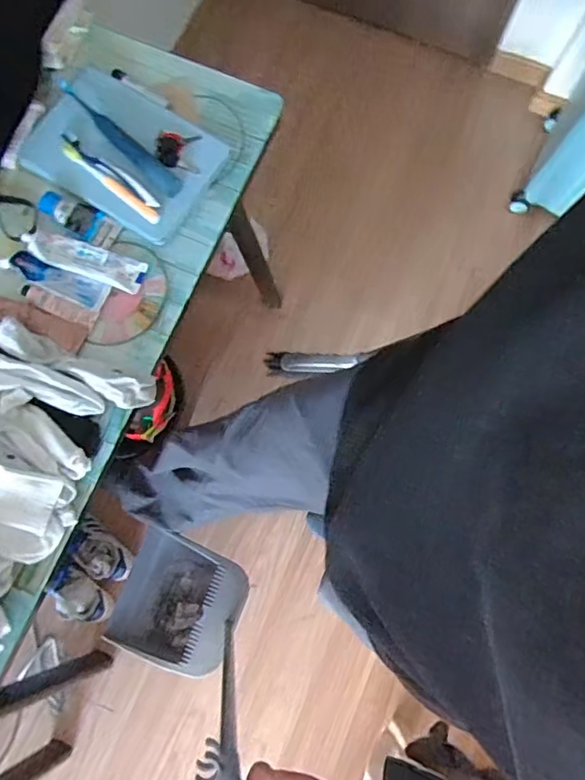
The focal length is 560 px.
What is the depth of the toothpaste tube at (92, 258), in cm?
81.5
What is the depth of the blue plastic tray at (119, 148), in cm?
84.3
